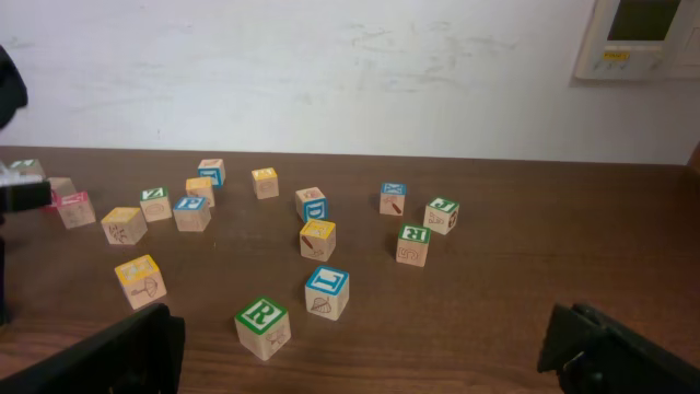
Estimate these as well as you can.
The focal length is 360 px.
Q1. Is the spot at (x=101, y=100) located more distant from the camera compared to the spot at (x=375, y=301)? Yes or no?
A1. Yes.

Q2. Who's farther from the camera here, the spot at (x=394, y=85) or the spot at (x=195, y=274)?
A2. The spot at (x=394, y=85).

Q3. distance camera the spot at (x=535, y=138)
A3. Around 63.9 centimetres.

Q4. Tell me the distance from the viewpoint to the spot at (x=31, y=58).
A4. Around 58.6 centimetres.

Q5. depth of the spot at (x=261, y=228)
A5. Around 43.8 centimetres.

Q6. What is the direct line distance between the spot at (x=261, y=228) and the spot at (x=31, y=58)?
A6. Around 52.1 centimetres.

